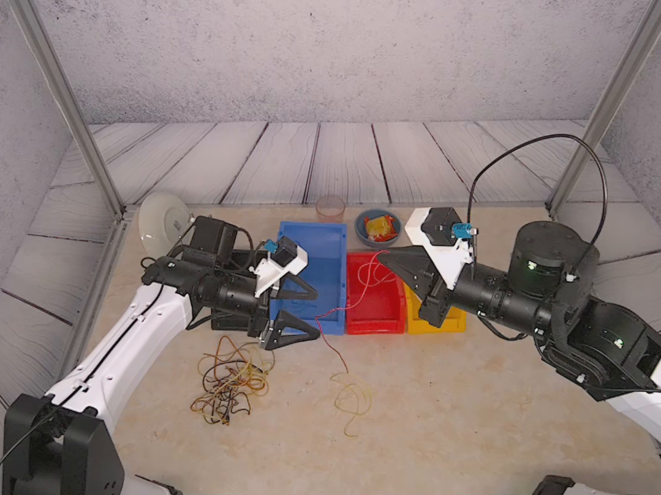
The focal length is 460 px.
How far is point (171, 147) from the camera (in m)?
1.13
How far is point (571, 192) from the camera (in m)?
1.20
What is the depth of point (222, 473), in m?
0.81
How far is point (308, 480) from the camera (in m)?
0.80
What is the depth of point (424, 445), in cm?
84.1
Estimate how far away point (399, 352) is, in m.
0.96
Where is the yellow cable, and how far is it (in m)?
(369, 369), 0.948 m
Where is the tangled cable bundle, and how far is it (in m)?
(230, 377), 0.904 m
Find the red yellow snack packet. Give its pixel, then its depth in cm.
(383, 227), 113.6 cm
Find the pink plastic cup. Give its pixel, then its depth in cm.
(328, 210), 114.7 cm
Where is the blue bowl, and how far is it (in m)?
(383, 227), 1.136 m
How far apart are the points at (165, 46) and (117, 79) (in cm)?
14.1
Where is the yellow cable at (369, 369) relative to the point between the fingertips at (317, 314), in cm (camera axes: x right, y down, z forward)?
10.9, 15.1, 23.5
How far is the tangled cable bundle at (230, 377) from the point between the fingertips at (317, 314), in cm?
29.7
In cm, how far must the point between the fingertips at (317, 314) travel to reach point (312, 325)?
3.7
